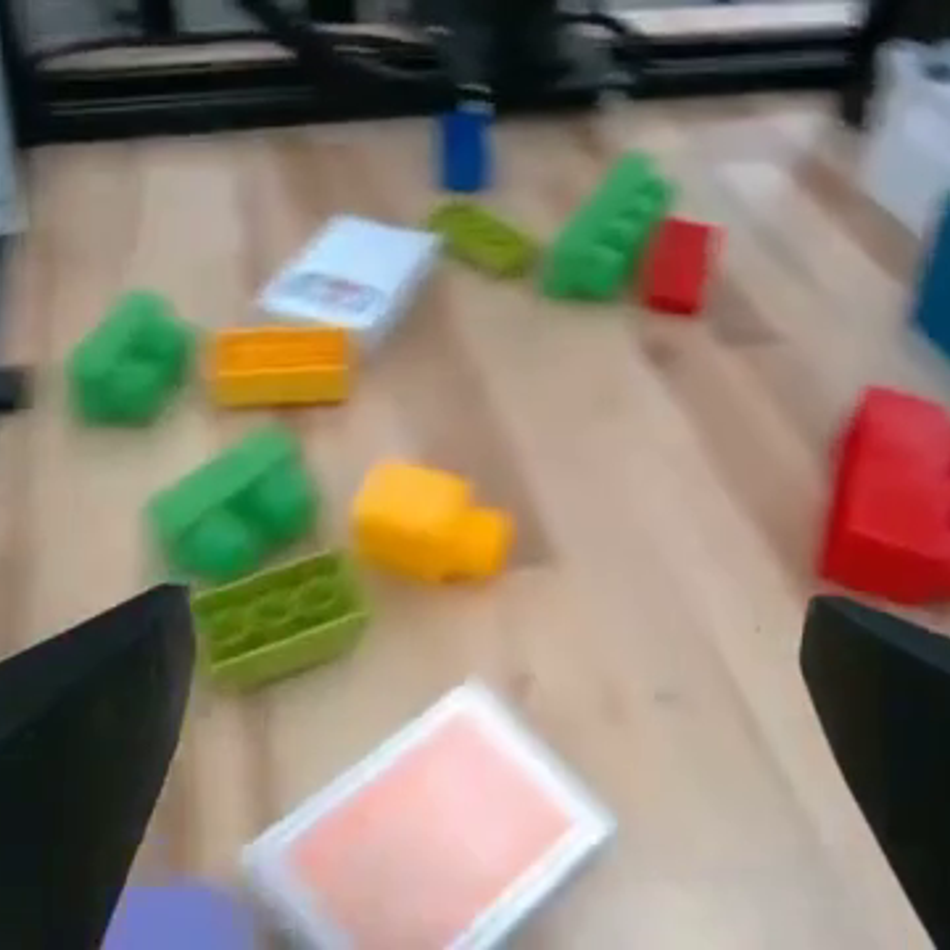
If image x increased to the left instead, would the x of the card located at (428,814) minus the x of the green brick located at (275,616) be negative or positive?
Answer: negative
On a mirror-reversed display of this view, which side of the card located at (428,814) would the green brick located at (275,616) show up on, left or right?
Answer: right
